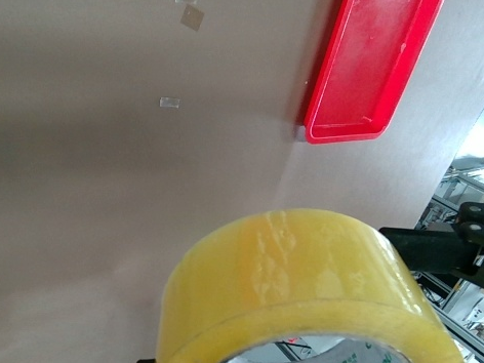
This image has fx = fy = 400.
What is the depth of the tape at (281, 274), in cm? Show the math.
Actual span ≈ 9.7 cm
Opposite edges: (160, 334), (447, 334)
Span in pixels = 447 - 160 = 287 px
Depth = focal length × actual span / span in pixels = 400 × 9.7 / 287 = 13.5 cm
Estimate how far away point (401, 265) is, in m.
0.153
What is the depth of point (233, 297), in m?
0.129
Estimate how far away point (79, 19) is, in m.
0.447
